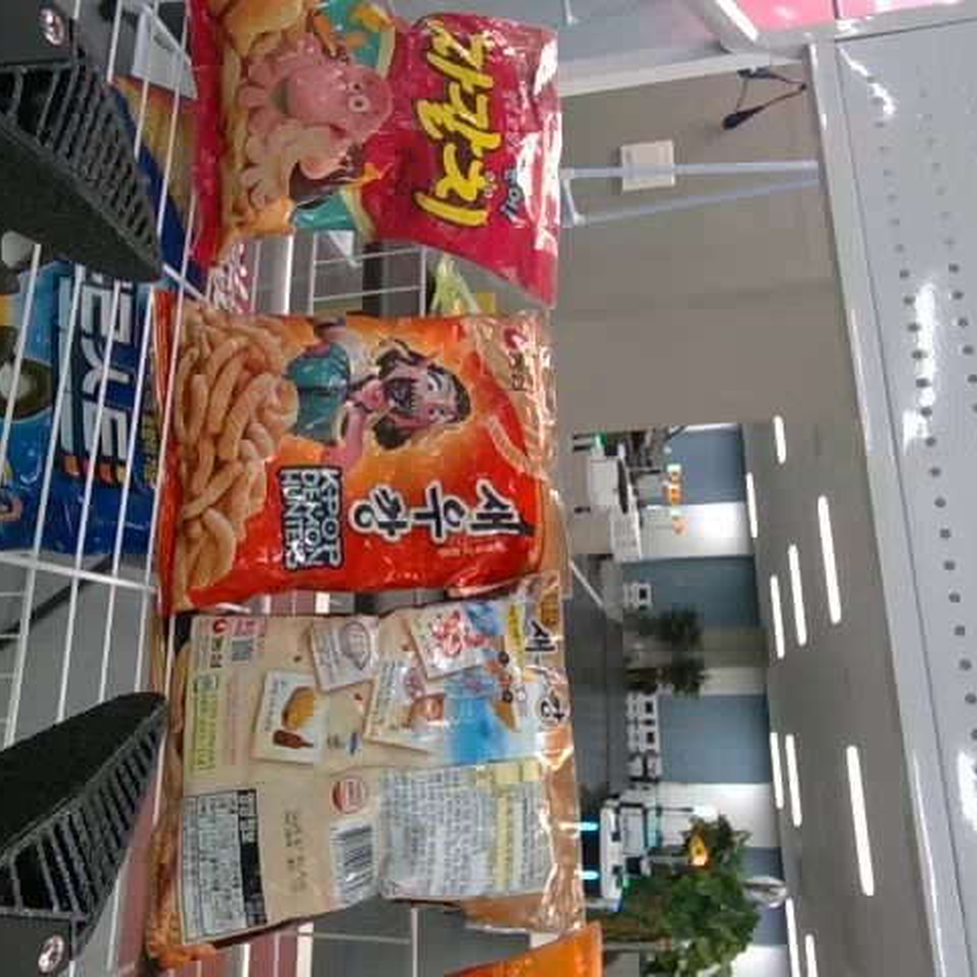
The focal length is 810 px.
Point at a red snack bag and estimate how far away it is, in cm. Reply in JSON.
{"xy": [361, 121], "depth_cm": 41.8}
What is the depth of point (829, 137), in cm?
46.4
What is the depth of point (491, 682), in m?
0.392
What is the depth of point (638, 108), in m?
1.872
